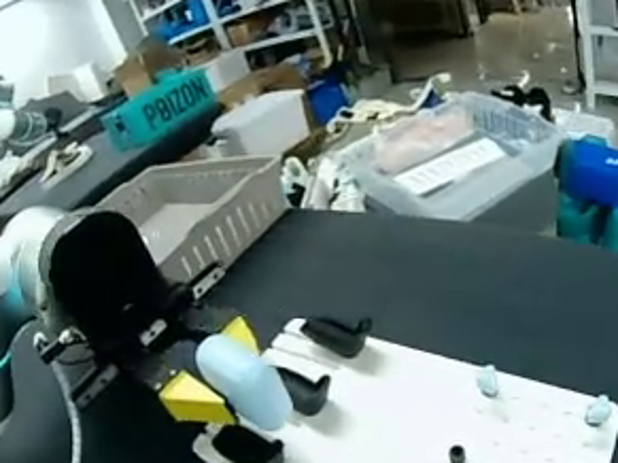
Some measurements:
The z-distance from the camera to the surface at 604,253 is 0.38 m.
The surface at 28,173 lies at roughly 2.76 m from the camera.
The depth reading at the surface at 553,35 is 3.95 m.
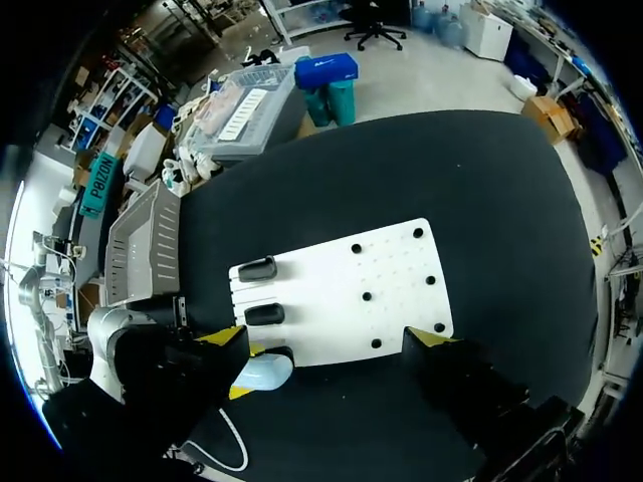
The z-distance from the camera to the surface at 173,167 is 0.69 m.
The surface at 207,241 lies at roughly 0.35 m from the camera.
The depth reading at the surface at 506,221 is 0.22 m.
